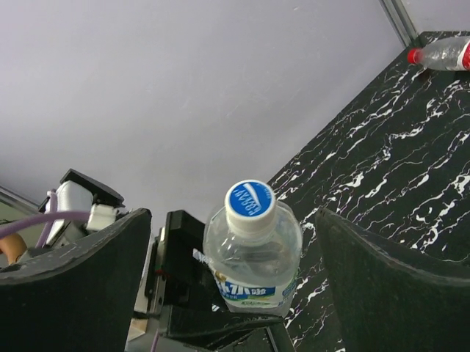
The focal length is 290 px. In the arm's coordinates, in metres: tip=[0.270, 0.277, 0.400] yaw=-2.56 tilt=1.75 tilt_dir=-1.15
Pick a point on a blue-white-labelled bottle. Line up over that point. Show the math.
Blue-white-labelled bottle: pixel (253, 232)
Spot straight below the gripper: (247, 227)
Gap right in the image ≈ -0.004 m
Gap up in the image ≈ 0.006 m
Image right, in the arm's axes = (cos(yaw), sin(yaw)) = (cos(-2.56), sin(-2.56)) = (-0.836, -0.549)
Image up, in the arm's axes = (-sin(yaw), cos(yaw)) = (0.549, -0.836)
Move = gap right · image right + gap up · image up = -0.004 · (-0.836, -0.549) + 0.006 · (0.549, -0.836) = (0.007, -0.003) m
Target = tip + move = (0.270, 0.277) + (0.007, -0.003) = (0.277, 0.274) m
Length of the move = √(0.007² + (-0.003)²) = 0.008 m
Already lined up (within 0.02 m)? 0.008 < 0.02, so yes
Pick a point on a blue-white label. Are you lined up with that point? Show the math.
Blue-white label: pixel (252, 197)
Spot straight below the gripper: (247, 227)
Gap right in the image ≈ 0.006 m
Gap up in the image ≈ 0.018 m
Image right, in the arm's axes = (cos(yaw), sin(yaw)) = (cos(-2.56), sin(-2.56)) = (-0.836, -0.549)
Image up, in the arm's axes = (-sin(yaw), cos(yaw)) = (0.549, -0.836)
Move = gap right · image right + gap up · image up = 0.006 · (-0.836, -0.549) + 0.018 · (0.549, -0.836) = (0.005, -0.018) m
Target = tip + move = (0.270, 0.277) + (0.005, -0.018) = (0.275, 0.259) m
Length of the move = √(0.005² + (-0.018)²) = 0.019 m
Lined up (within 0.02 m)? 0.019 < 0.02, so yes
